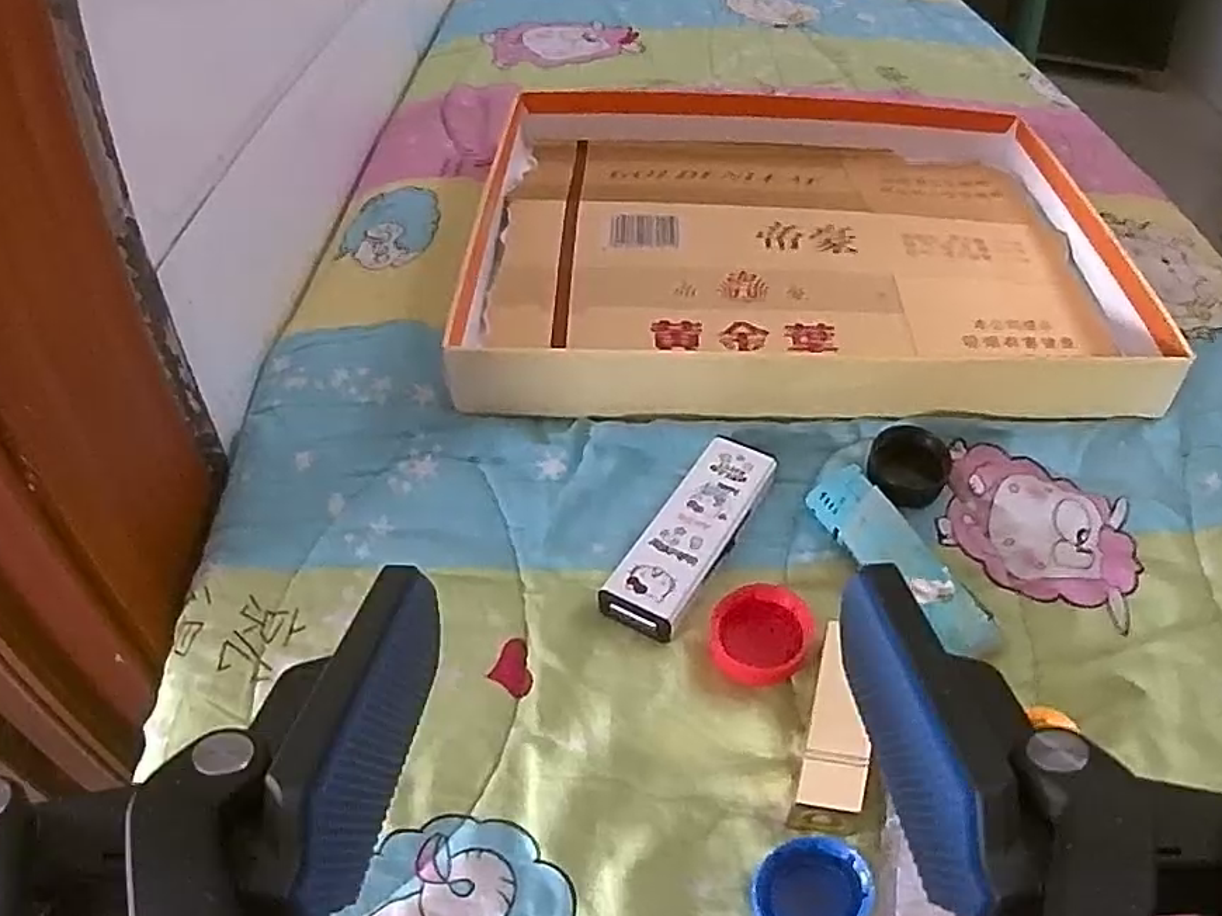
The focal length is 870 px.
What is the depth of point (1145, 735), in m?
0.215
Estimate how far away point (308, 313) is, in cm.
36.6
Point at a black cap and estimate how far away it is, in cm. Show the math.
Position in the image: (910, 464)
Edge pixels: (879, 433), (941, 495)
Size in the image = √((941 − 879)² + (495 − 433)²) = 88 px
Real size ≈ 3.1 cm
Depth = focal length × real size ÷ size in the image = 870 × 3.1 ÷ 88 = 30.6 cm
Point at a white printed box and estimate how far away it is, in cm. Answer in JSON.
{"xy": [690, 541], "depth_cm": 26.6}
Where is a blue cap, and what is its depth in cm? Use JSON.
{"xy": [809, 890], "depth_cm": 18.7}
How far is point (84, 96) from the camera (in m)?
0.211
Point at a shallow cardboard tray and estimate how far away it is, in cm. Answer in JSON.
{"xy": [801, 385], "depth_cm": 30.7}
